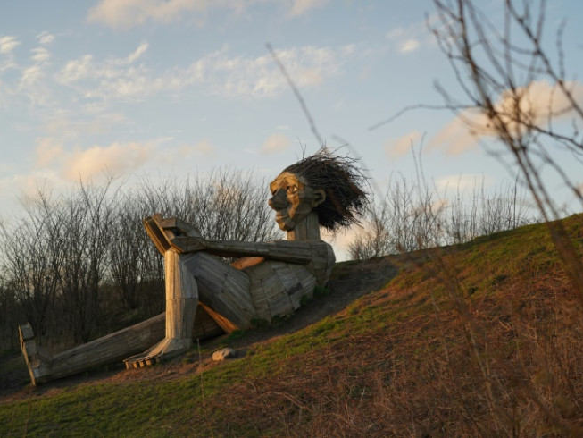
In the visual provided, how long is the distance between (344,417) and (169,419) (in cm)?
364

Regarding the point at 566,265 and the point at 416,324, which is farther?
the point at 416,324

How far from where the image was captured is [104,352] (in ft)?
34.0

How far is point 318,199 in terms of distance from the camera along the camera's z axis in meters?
12.1

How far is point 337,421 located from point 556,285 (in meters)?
4.46

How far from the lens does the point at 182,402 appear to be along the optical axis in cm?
784

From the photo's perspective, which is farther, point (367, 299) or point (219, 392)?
point (367, 299)

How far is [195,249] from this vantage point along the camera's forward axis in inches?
412

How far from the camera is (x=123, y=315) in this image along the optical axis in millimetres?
16305

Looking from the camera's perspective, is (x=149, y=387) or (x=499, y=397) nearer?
(x=499, y=397)

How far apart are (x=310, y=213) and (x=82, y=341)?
6.47 m

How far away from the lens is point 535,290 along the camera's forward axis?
25.4ft

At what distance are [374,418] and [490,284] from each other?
14.9ft

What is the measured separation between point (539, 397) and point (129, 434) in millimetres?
4902

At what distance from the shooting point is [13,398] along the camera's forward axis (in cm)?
964

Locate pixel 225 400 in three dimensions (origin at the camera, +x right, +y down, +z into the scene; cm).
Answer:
(-74, 204, 723)

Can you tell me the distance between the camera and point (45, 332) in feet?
51.2

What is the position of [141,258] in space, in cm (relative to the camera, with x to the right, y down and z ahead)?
(-390, 103, 1674)

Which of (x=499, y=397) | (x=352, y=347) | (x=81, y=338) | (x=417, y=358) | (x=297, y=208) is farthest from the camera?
(x=81, y=338)

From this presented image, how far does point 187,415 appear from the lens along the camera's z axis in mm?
7318

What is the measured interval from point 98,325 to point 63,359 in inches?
225

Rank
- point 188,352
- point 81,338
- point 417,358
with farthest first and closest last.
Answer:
point 81,338 > point 188,352 > point 417,358

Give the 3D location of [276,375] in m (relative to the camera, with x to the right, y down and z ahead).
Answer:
(-0.18, 1.91, 7.80)
